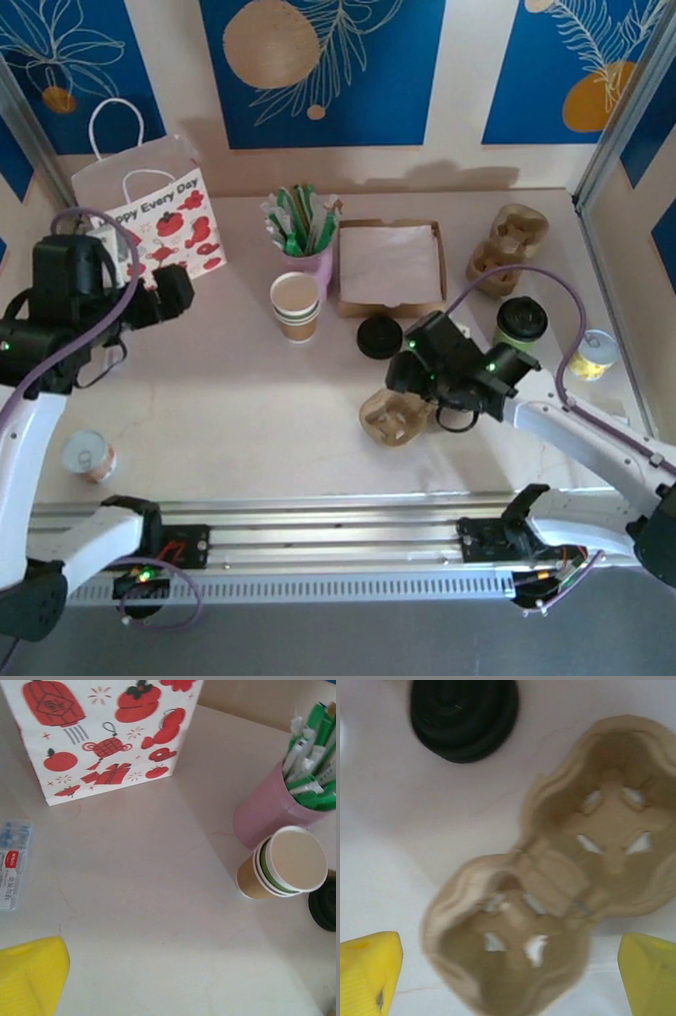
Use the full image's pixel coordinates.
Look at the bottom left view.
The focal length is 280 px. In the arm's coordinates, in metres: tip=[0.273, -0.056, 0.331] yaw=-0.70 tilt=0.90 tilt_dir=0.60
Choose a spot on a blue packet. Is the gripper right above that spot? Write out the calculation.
Blue packet: at (6, 863)
Spot straight below the gripper: (129, 961)
Error right in the image ≈ -0.169 m
Error up in the image ≈ 0.115 m
Image right, in the arm's axes = (cos(yaw), sin(yaw)) = (cos(-0.70), sin(-0.70)) = (0.765, -0.644)
Image up, in the arm's axes = (-sin(yaw), cos(yaw)) = (0.644, 0.765)
Move = error right · image right + error up · image up = -0.169 · (0.765, -0.644) + 0.115 · (0.644, 0.765) = (-0.055, 0.197) m
Target = tip + move = (0.273, -0.056) + (-0.055, 0.197) = (0.218, 0.141) m
Distance to move = √((-0.055)² + 0.197²) = 0.205 m
Lined up (within 0.02 m)? 0.205 ≥ 0.02, so no
